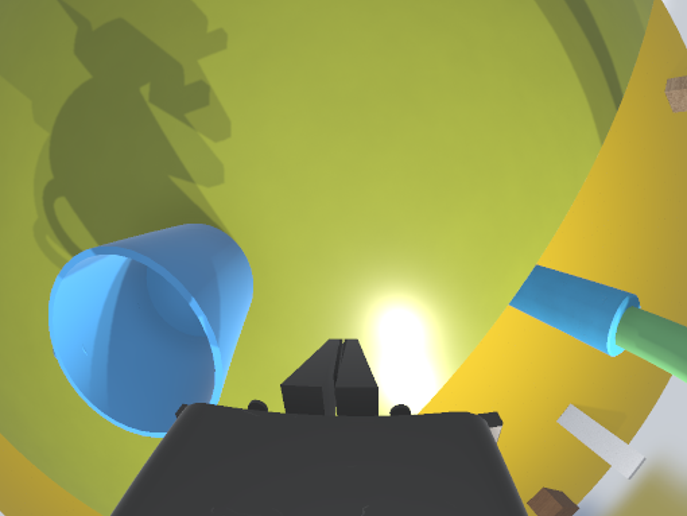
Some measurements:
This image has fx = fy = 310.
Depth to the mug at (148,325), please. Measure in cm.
Roughly 18.0cm

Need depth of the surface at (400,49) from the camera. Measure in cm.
Roughly 19.8cm

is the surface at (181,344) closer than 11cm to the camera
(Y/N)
N

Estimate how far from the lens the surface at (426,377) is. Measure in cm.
Roughly 25.2cm

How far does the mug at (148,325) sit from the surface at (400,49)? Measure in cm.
Roughly 27.1cm

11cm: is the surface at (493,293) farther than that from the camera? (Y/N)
Y

